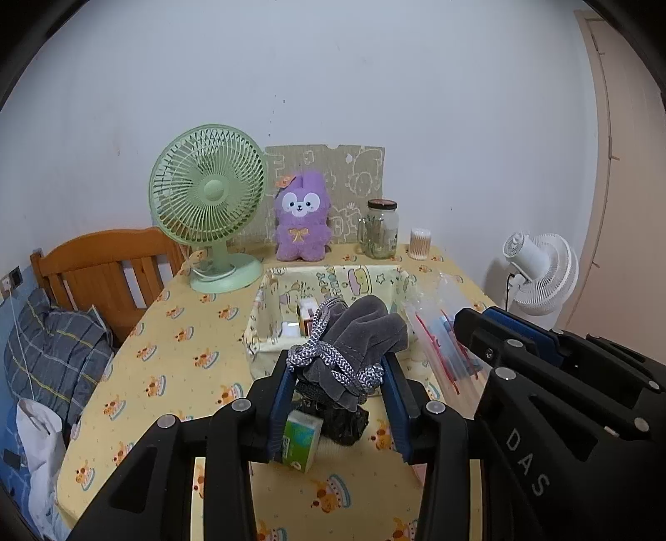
Suppose you skip the green desk fan except when it is farther from the camera than the purple plush. Do you skip the green desk fan? Format: JSON

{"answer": "yes"}

To bring the camera into contact with one of the green desk fan or the purple plush, which needs more travel? Format: JSON

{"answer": "the purple plush"}

With the gripper at the image centre, which of its sides is more likely to bump the green desk fan, left or right? Format: JSON

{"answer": "left"}

If you were moving the green desk fan instead, would you move it right or left, as the camera sees it, to put it dead centre? Format: JSON

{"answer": "right"}

